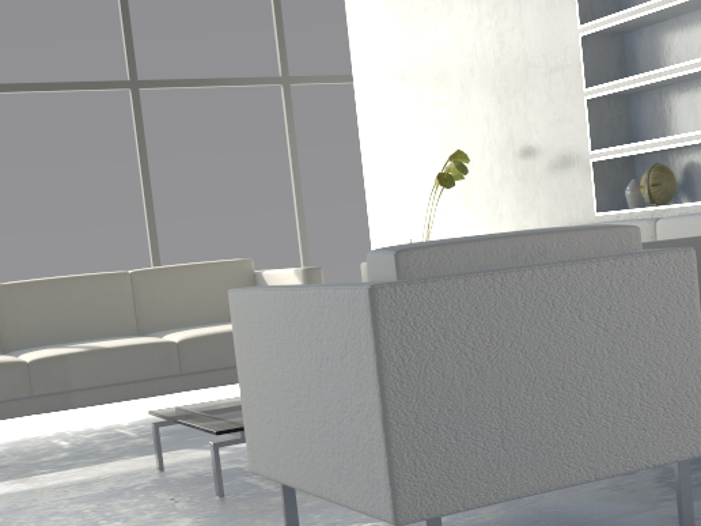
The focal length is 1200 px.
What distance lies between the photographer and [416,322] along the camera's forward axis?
2170 mm

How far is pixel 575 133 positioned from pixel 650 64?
410 millimetres

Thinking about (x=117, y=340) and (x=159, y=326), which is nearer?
(x=117, y=340)

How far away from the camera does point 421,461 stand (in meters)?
2.17

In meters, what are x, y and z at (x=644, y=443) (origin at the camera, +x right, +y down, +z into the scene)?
(0.59, 0.36, 2.37)

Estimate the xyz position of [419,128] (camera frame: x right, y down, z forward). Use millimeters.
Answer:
(355, -687, 6233)

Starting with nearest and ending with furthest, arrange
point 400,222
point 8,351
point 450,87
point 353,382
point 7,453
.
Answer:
point 353,382, point 7,453, point 8,351, point 450,87, point 400,222

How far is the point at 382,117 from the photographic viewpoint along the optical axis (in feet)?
21.7

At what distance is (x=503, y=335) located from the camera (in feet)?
7.36

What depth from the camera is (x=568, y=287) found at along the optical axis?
2305 mm

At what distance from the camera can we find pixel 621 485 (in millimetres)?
2942

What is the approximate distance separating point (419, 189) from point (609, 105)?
1571 millimetres

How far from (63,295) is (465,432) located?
3.40 meters

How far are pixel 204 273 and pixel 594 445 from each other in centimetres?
343

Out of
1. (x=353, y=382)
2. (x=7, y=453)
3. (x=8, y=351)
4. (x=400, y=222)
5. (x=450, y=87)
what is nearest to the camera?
(x=353, y=382)

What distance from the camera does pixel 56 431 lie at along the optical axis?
17.4 ft

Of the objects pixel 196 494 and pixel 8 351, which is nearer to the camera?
pixel 196 494

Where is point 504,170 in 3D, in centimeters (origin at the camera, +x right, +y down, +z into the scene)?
(71, -42, 551)

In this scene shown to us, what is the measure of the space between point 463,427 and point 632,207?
281cm

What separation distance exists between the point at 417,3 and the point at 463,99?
64 centimetres

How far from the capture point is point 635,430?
7.75ft

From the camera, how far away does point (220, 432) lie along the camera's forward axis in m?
3.40

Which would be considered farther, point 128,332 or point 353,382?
point 128,332
